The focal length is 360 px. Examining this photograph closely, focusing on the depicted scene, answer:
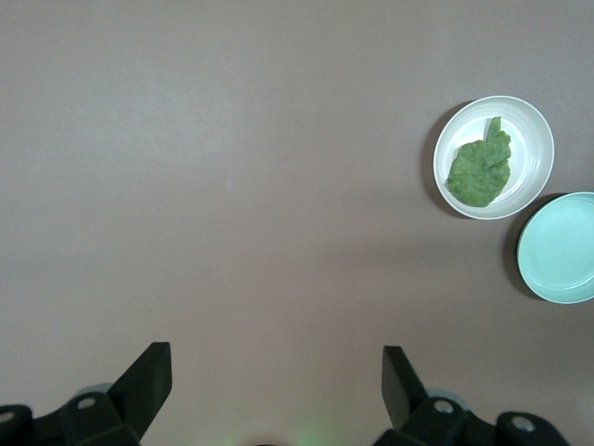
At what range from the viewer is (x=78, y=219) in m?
0.601

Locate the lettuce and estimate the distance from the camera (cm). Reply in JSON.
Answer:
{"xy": [480, 167], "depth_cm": 58.9}

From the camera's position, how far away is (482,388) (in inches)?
26.86

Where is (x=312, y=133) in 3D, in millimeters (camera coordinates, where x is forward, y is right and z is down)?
(585, 20, -152)

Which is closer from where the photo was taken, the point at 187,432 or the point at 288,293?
the point at 288,293

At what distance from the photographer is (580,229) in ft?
2.046

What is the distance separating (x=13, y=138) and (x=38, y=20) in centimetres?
18.5

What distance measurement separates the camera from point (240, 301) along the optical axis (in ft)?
2.088

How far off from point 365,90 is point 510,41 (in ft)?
0.798

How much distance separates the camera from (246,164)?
591 mm

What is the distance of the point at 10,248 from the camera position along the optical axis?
1.993 feet

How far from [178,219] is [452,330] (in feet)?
1.732

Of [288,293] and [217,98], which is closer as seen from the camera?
[217,98]

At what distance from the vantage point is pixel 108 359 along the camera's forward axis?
650mm

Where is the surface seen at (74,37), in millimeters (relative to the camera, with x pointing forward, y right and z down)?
(548, -346, -291)

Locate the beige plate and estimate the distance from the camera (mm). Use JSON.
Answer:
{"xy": [533, 139], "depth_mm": 583}

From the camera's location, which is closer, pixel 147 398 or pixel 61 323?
pixel 147 398

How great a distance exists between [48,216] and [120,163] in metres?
0.156

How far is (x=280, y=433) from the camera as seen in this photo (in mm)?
688
